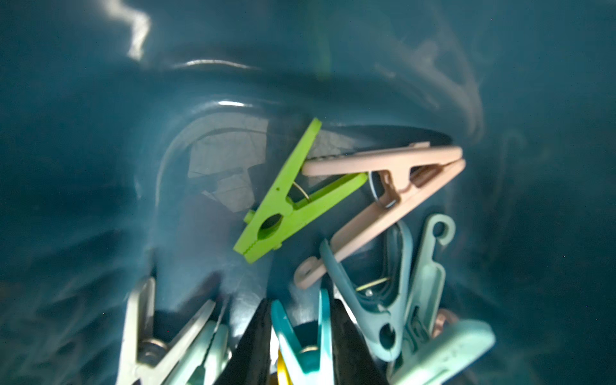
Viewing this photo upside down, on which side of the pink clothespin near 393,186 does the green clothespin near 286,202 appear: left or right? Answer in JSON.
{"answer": "right"}
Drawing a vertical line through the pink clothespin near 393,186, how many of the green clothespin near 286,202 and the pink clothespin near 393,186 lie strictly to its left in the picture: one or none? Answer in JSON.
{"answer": "one"}
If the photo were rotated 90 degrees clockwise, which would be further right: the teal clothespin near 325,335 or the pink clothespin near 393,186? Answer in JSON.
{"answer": "the pink clothespin"}
